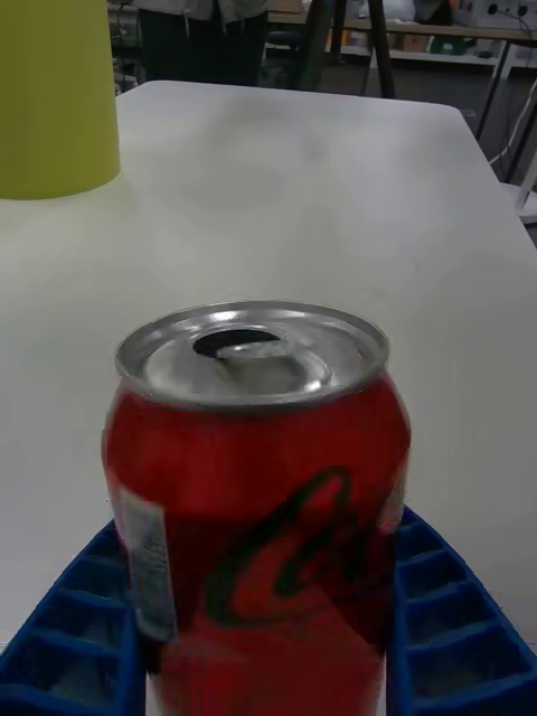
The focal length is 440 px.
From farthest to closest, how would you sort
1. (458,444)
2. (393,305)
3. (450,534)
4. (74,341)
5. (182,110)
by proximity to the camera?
(182,110)
(393,305)
(74,341)
(458,444)
(450,534)

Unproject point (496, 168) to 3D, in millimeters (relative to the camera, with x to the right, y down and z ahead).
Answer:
(1359, -1138, 2582)

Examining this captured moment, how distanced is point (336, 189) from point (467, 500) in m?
0.378

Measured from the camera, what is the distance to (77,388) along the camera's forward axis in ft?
0.811

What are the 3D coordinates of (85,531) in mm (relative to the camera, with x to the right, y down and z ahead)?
(-77, 73, 185)

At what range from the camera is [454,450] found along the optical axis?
0.224 m

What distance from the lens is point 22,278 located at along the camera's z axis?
32.8 cm

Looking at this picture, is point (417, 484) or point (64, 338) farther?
point (64, 338)

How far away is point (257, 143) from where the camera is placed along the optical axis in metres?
0.596

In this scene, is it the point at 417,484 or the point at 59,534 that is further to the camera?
the point at 417,484

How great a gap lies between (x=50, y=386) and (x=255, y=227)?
238 millimetres

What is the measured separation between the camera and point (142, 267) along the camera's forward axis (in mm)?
346

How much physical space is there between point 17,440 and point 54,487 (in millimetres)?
38

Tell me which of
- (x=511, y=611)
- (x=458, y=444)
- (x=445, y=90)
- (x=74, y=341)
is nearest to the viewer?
(x=511, y=611)

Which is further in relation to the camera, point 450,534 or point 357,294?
point 357,294

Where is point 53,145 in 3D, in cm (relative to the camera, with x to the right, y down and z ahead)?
(-20.2, -20.3, 41.1)

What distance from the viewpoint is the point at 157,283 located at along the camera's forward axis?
0.330 meters

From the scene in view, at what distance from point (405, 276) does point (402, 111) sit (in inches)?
22.48

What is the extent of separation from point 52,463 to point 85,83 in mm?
367

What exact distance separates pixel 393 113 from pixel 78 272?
655 mm

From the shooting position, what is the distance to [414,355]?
280 millimetres

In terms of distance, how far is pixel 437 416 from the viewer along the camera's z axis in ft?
0.791

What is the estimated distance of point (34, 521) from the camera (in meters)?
0.188
